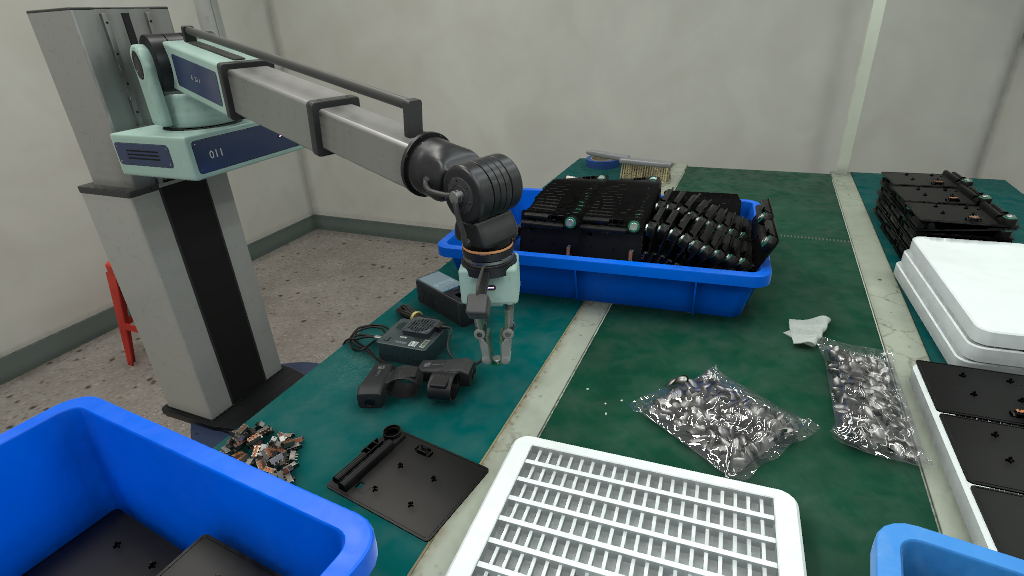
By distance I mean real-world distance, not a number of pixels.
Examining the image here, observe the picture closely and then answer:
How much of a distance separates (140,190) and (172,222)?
0.105 meters

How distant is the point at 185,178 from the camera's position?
1.133m

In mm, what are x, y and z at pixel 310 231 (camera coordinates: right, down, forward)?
(-1335, -374, 3625)

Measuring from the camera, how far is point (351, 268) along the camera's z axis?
10.035 feet

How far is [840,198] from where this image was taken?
1444 millimetres

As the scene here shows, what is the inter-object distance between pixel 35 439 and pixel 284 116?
1.754 ft

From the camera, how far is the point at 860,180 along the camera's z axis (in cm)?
157.8

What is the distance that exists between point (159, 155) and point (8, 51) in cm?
162.4

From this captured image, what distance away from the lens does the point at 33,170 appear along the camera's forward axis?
219.2 cm

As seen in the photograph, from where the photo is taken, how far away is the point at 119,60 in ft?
3.856

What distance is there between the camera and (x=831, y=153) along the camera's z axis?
91.01 inches

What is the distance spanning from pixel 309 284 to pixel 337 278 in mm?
145

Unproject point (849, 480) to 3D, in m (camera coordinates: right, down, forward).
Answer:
(0.370, 0.211, 0.599)

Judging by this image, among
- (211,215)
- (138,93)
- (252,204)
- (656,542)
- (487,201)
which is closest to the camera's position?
(656,542)

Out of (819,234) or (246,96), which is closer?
(246,96)

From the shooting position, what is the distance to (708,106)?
2.422 metres

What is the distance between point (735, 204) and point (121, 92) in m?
1.329

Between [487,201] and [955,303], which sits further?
[955,303]

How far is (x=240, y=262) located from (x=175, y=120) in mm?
470

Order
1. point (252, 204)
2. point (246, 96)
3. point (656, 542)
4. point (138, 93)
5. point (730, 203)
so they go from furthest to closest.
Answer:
point (252, 204)
point (138, 93)
point (730, 203)
point (246, 96)
point (656, 542)

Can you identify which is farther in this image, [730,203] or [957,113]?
[957,113]

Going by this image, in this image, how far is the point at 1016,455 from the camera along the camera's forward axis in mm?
584

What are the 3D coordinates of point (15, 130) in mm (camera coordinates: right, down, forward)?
(-1925, -611, 2121)
